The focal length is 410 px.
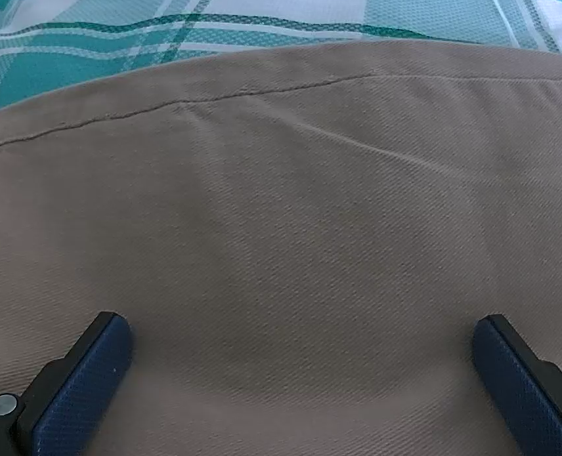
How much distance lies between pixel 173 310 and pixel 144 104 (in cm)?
7.4

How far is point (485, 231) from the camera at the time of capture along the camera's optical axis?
10.4 cm

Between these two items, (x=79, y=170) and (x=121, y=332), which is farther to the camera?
(x=79, y=170)

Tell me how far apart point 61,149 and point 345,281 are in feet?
0.354

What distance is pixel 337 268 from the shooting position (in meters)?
0.105

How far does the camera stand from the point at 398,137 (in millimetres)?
119

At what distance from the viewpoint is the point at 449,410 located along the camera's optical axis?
0.084 metres

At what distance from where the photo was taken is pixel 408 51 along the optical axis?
142mm

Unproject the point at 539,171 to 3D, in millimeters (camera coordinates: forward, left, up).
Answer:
(110, -83, 17)

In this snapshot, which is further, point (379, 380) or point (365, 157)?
point (365, 157)

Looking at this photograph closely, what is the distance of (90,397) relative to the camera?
0.078m

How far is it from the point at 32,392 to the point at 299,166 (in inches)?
3.71

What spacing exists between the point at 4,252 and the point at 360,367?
11.8 centimetres

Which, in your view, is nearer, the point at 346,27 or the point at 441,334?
the point at 441,334

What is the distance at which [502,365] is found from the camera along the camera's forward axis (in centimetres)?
7.9

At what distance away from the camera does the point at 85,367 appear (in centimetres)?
7.9

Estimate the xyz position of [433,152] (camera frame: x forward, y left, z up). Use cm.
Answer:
(11.5, -4.6, 2.3)
